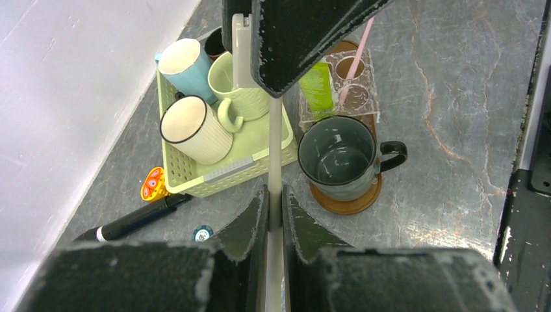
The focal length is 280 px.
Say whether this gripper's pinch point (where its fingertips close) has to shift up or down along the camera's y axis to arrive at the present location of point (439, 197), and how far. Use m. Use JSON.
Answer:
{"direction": "down", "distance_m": 0.035}

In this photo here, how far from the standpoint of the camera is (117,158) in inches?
23.56

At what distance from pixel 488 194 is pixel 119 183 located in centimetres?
63.3

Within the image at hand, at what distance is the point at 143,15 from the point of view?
63.1cm

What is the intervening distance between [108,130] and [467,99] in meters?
0.697

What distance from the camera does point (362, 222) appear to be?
393mm

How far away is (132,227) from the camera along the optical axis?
1.602 feet

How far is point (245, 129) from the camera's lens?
513 millimetres

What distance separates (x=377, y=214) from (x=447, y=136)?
152mm

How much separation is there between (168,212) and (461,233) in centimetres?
44.3

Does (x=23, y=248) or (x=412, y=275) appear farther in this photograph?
(x=23, y=248)

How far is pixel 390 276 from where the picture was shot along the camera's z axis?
3.2 centimetres

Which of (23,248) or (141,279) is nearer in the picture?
(141,279)

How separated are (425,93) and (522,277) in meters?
0.267

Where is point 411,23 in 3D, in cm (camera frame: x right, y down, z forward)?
(23.3, -23.7, 49.2)

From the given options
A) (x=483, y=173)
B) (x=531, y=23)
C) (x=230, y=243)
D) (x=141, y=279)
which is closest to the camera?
(x=141, y=279)

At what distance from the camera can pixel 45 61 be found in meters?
0.503

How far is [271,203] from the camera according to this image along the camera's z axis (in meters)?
0.112

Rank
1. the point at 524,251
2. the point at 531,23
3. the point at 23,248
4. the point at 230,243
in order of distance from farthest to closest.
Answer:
the point at 23,248
the point at 531,23
the point at 524,251
the point at 230,243

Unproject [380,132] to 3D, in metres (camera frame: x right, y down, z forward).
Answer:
(0.155, -0.037, 0.434)

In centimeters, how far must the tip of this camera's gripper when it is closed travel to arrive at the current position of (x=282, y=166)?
31.7

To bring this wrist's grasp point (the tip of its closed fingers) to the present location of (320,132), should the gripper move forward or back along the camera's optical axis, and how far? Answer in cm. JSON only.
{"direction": "forward", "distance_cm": 20.4}

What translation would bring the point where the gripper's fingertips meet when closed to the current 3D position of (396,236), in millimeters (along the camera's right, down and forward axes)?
(157, 87, 224)

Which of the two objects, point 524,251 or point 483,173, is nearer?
point 524,251

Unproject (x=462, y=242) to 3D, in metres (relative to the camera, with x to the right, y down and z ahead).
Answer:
(0.227, 0.106, 0.347)

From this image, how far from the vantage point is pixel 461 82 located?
1.390 feet

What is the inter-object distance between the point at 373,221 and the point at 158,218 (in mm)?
363
